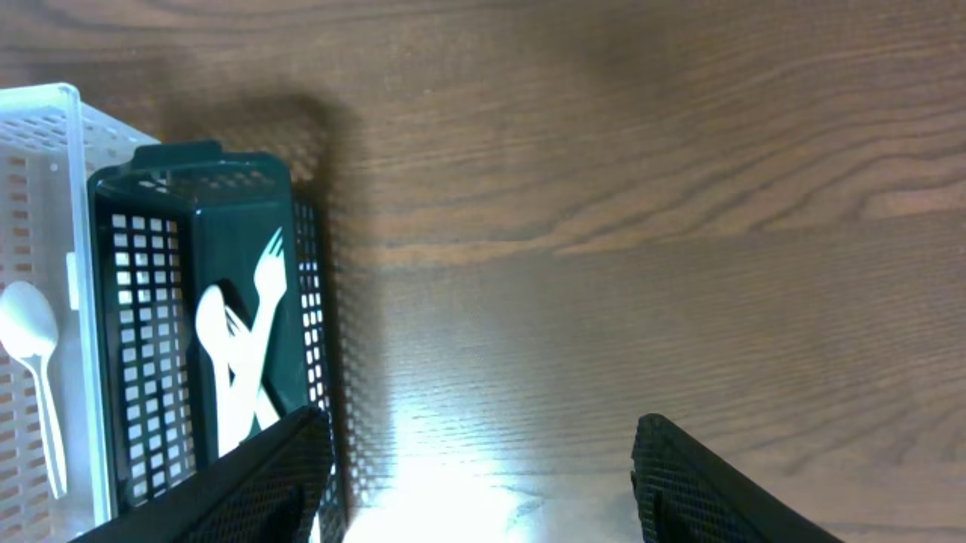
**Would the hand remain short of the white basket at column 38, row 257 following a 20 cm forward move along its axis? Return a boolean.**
true

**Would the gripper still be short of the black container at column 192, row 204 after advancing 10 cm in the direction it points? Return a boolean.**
true

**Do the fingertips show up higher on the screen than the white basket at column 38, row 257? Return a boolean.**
False.

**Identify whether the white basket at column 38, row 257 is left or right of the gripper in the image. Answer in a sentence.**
Pretty sure it's left.

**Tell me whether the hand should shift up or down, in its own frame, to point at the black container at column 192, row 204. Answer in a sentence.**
It's down.

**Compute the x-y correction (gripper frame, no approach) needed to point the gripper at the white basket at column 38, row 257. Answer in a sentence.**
Go 33.8 cm left and 7.4 cm down.

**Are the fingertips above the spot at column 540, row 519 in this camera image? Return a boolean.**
True.

